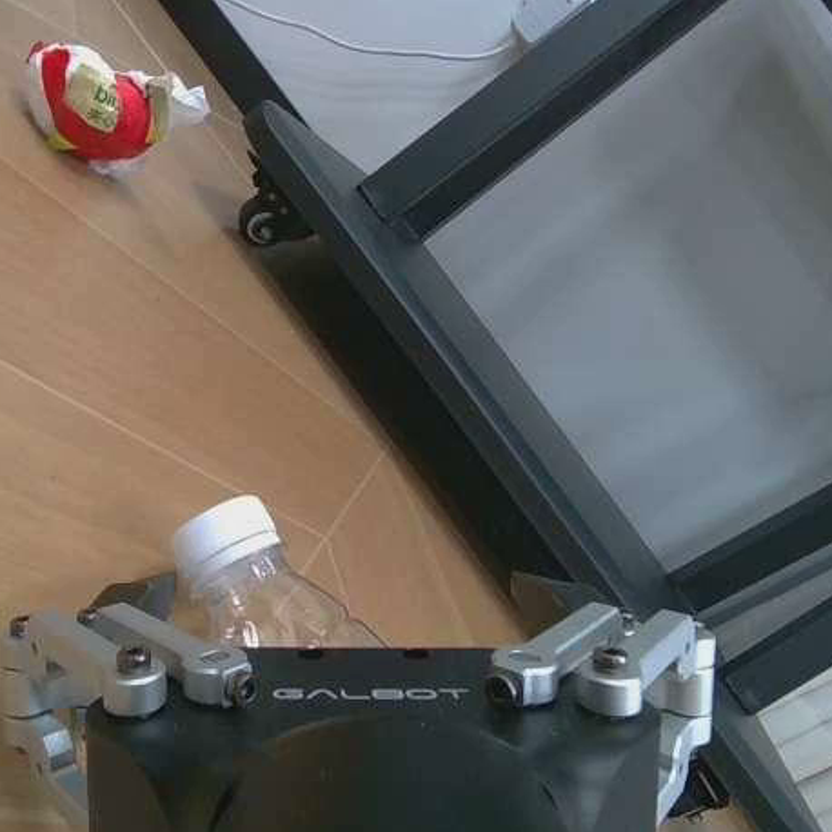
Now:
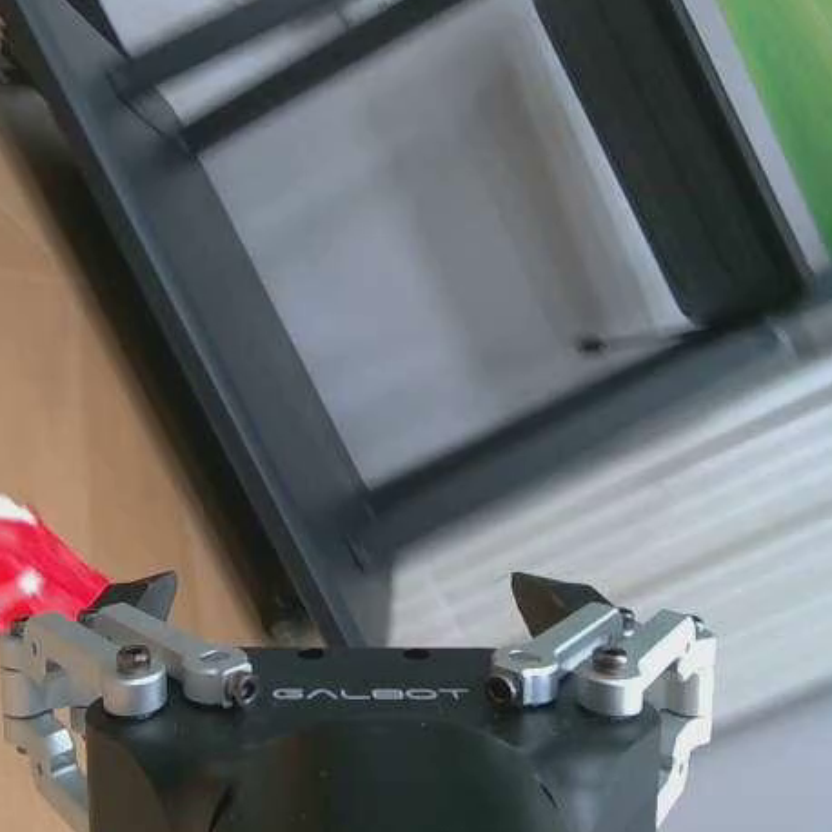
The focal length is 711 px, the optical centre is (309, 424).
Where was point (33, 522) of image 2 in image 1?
out of view
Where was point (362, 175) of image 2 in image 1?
[604, 215]
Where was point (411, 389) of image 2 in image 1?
[695, 446]
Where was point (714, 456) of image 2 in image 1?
out of view
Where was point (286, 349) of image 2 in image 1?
[557, 433]
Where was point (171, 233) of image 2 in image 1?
[481, 371]
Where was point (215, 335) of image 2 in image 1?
[563, 488]
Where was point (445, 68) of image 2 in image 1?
[692, 73]
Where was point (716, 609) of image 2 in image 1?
out of view
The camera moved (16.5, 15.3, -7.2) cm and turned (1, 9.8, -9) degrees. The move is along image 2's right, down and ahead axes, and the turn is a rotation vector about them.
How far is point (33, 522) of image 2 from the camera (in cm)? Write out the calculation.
Same point in image 1: out of view, so can't triangulate
Depth ~ 34.6 cm
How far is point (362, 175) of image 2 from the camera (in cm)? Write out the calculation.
Same point in image 1: (604, 215)
Lens distortion: small
Corrected for the turn = (604, 215) rotated by (-1, -9.8, 9) degrees = (495, 276)
Shift in x = 495 - 362 = 133 px
Pixels from centre = 495 - 309 = 186 px
Depth = (focal length * move right - pixels from centre * move ahead) / shift = (711 * 16.5 - 186 * (-7.2)) / 133 = (11731.5 - (-1339.2)) / 133 = 13070.7 / 133 = 98.3 cm
